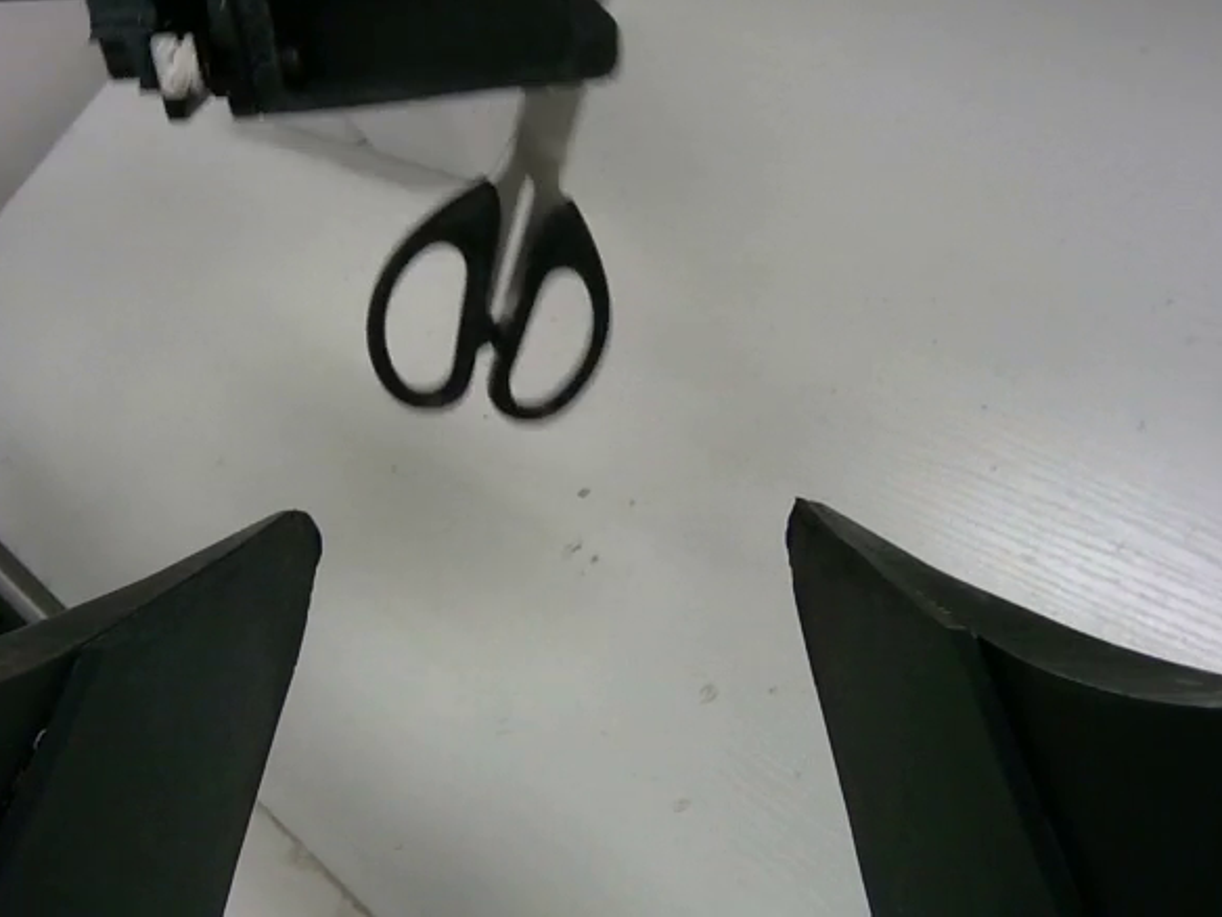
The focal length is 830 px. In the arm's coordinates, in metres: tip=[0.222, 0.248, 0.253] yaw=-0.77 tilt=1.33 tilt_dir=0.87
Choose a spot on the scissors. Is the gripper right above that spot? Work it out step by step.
Scissors: at (476, 225)
Where the gripper would land: (727, 692)
Offset right in the image ≈ -0.023 m
Offset up in the image ≈ 0.082 m
Image right, in the arm's axes = (cos(yaw), sin(yaw)) = (cos(-0.77), sin(-0.77)) = (0.718, -0.696)
Image up, in the arm's axes = (-sin(yaw), cos(yaw)) = (0.696, 0.718)
Move = offset right · image right + offset up · image up = -0.023 · (0.718, -0.696) + 0.082 · (0.696, 0.718) = (0.041, 0.075) m
New position = tip + move = (0.222, 0.248) + (0.041, 0.075) = (0.263, 0.323) m
Length of the move = √(0.041² + 0.075²) = 0.085 m
Lined up (within 0.02 m)? 0.085 ≥ 0.02, so no
